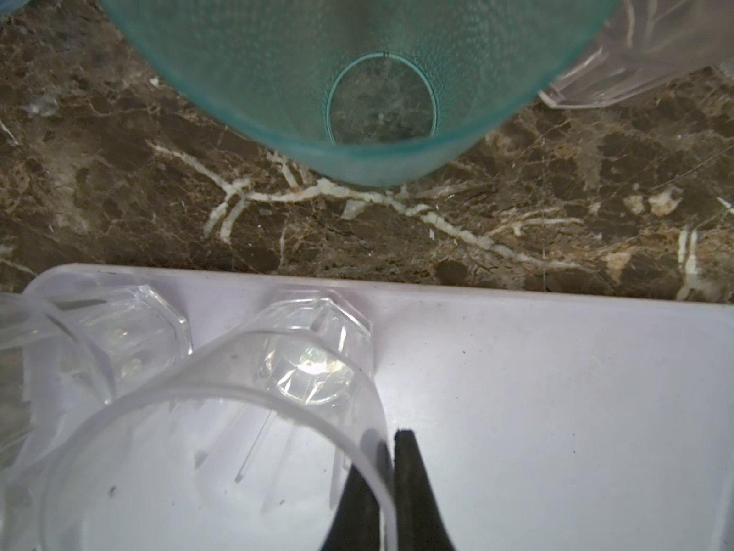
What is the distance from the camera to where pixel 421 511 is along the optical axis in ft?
0.210

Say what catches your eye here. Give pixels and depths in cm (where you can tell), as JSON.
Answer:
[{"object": "tray", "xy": [568, 405], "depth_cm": 15.7}, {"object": "clear glass", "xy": [214, 430]}]

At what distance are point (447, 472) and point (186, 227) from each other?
0.183 meters

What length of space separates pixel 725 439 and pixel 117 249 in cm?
33.4

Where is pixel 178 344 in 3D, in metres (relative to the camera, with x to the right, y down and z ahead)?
(-0.095, 0.033, 0.165)

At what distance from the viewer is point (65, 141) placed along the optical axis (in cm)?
16.2

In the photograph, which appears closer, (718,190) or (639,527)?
(718,190)

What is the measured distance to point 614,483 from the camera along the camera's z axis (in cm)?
16.1

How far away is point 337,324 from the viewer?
159 millimetres

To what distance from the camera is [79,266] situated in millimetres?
155

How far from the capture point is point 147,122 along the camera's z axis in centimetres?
15.7

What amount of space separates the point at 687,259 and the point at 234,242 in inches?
9.11

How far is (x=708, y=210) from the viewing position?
0.142 meters

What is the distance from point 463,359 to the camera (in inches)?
6.22

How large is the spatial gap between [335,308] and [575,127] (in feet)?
0.473

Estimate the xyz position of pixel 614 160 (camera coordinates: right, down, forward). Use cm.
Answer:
(12.2, -5.3, 14.3)
